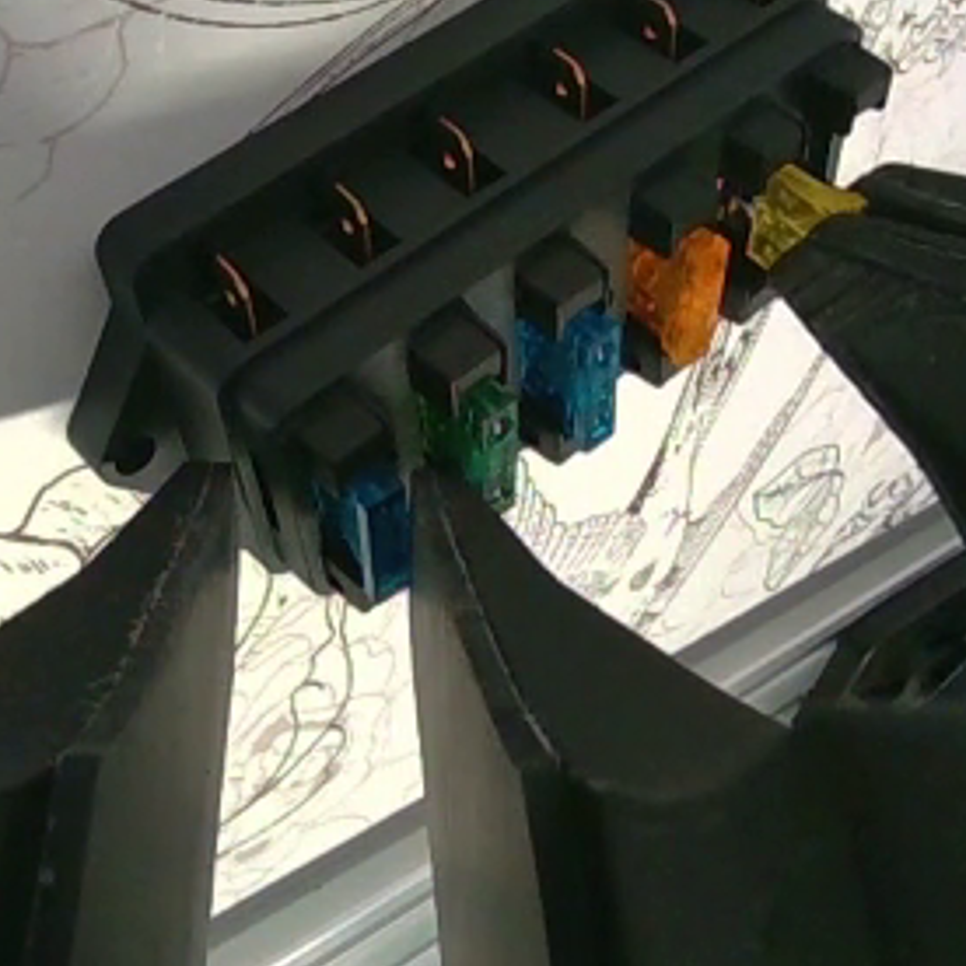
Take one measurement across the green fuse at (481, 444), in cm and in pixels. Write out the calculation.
True size ≈ 1.1 cm
Endpoints: (425, 444), (516, 444)
Size in the image = 516 − 425 = 91 px
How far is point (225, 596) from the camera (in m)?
0.14
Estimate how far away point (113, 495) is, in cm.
16.8
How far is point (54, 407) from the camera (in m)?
0.15
